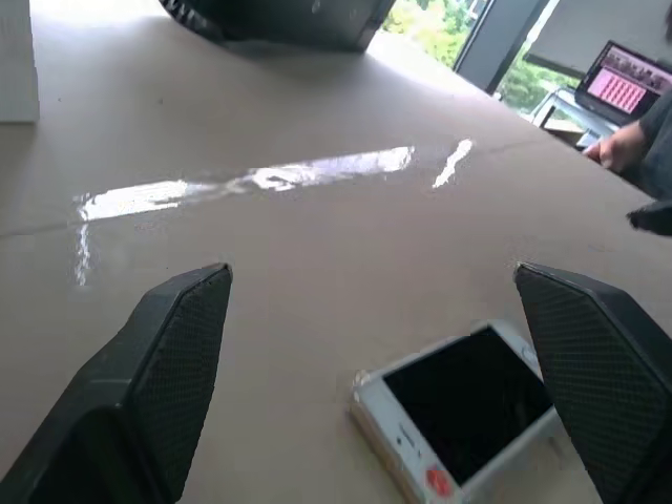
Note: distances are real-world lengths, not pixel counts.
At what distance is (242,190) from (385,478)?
0.165 meters

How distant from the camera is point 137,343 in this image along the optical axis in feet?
0.208

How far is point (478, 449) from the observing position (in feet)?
0.551

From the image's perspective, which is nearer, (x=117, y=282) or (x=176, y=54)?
(x=117, y=282)

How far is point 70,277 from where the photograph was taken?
15.8 cm

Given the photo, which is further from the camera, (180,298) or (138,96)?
(138,96)

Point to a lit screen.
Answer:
(627, 87)

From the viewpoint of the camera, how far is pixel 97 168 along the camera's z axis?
0.207 m

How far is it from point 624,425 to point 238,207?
19.8 centimetres

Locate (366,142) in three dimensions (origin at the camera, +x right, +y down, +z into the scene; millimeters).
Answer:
(27, -97, 361)

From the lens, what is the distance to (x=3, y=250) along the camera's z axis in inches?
6.11

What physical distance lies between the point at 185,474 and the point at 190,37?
41.7 centimetres

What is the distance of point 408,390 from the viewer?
0.177 m

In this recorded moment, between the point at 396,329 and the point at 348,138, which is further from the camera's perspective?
the point at 348,138

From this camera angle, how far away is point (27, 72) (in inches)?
7.38

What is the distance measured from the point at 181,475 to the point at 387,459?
0.104 metres

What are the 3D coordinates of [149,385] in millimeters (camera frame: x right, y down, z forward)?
(-27, 19, 60)

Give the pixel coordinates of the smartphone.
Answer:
[467,405]

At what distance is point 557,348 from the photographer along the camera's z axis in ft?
0.275
